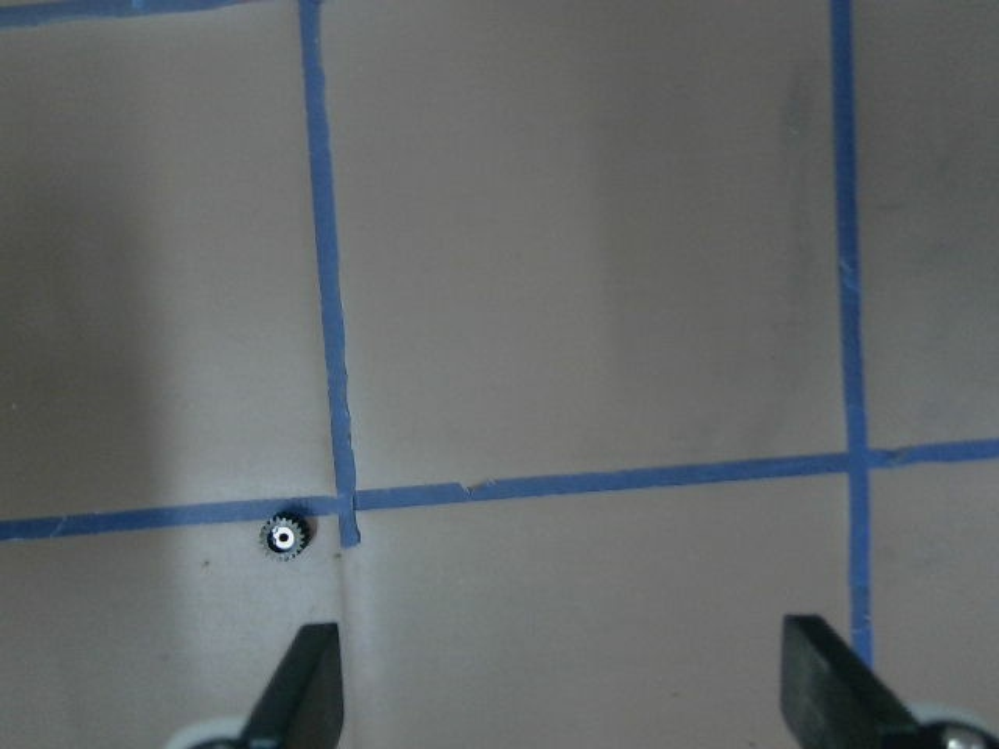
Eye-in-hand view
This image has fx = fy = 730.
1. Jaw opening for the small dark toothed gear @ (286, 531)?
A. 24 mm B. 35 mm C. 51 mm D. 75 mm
A
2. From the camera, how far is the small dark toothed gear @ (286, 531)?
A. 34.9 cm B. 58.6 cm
A
